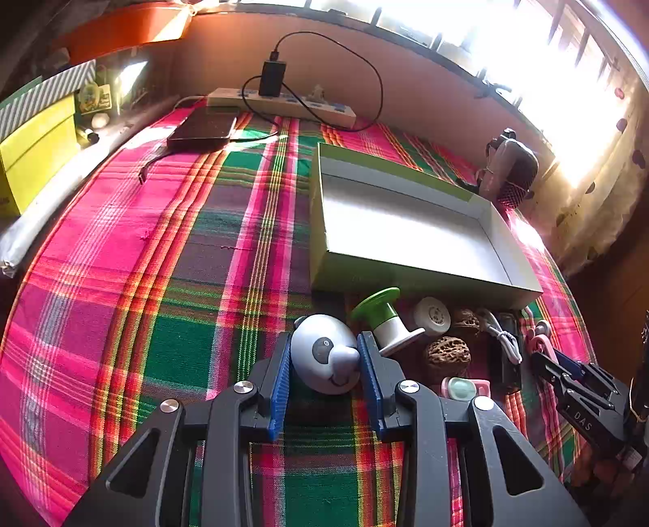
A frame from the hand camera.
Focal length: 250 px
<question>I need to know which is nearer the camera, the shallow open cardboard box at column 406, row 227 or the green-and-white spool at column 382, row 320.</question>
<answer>The green-and-white spool.</answer>
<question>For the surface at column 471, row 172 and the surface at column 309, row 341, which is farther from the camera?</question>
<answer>The surface at column 471, row 172.</answer>
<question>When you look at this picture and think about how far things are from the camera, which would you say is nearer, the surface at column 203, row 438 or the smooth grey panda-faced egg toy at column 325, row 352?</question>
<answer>The surface at column 203, row 438.</answer>
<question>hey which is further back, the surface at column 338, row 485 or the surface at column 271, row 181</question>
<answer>The surface at column 271, row 181.</answer>
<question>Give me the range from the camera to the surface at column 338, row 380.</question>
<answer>10.6 cm.</answer>
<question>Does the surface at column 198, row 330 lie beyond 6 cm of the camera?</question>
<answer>Yes.</answer>
